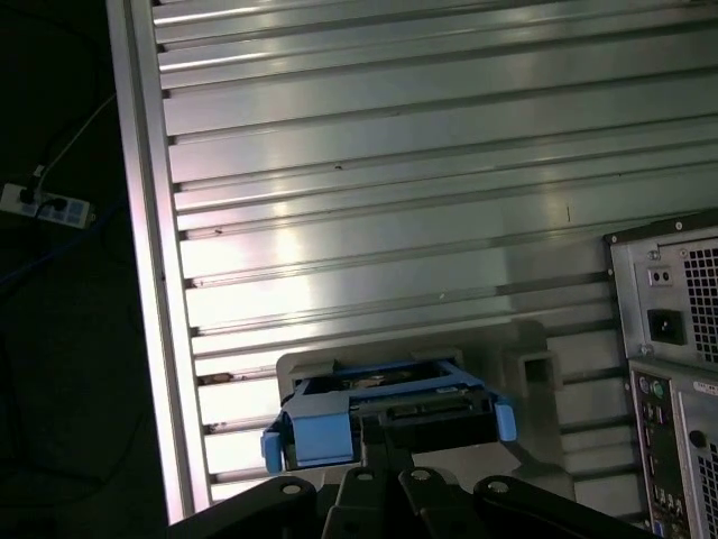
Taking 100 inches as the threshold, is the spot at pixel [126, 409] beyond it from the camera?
no

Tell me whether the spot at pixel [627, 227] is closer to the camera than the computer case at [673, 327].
no

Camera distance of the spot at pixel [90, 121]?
It's about 1.203 meters away.

